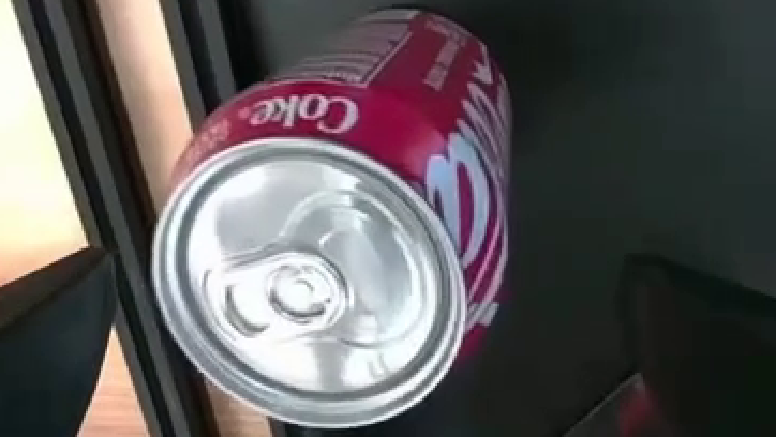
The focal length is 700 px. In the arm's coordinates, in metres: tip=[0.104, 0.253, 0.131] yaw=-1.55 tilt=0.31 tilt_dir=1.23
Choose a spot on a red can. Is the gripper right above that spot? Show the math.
Red can: pixel (329, 266)
Where the gripper would land: (368, 285)
Offset right in the image ≈ -0.006 m
Offset up in the image ≈ 0.003 m
Image right, in the arm's axes = (cos(yaw), sin(yaw)) = (cos(-1.55), sin(-1.55)) = (0.021, -1.000)
Image up, in the arm's axes = (-sin(yaw), cos(yaw)) = (1.000, 0.021)
Move = offset right · image right + offset up · image up = -0.006 · (0.021, -1.000) + 0.003 · (1.000, 0.021) = (0.003, 0.006) m
New position = tip + move = (0.104, 0.253) + (0.003, 0.006) = (0.107, 0.259) m
Length of the move = √(0.003² + 0.006²) = 0.007 m
Lined up (within 0.02 m)? 0.007 < 0.02, so yes
